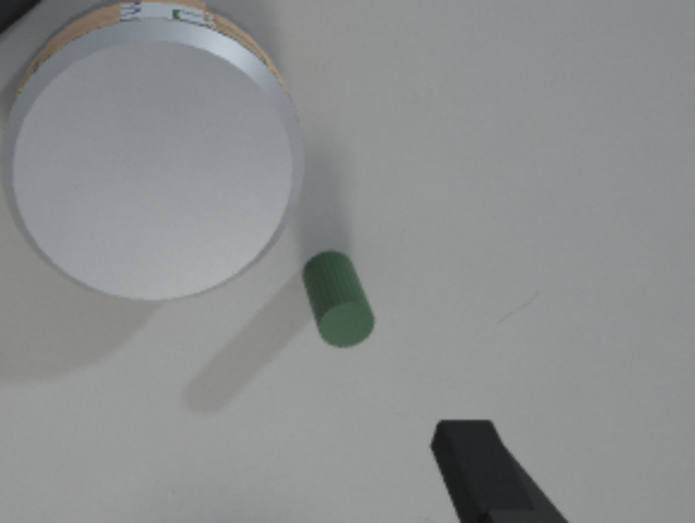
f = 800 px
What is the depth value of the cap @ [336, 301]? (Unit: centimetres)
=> Around 25.8cm.
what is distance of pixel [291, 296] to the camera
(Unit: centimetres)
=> That's 28.9cm.
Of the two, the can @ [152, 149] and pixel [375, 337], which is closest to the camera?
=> Should be the can @ [152, 149].
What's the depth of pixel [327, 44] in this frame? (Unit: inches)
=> Depth: 9.7in.
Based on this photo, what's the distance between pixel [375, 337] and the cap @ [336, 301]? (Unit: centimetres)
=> Estimated: 5.3cm.
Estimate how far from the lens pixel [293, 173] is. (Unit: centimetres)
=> Close to 22.7cm.
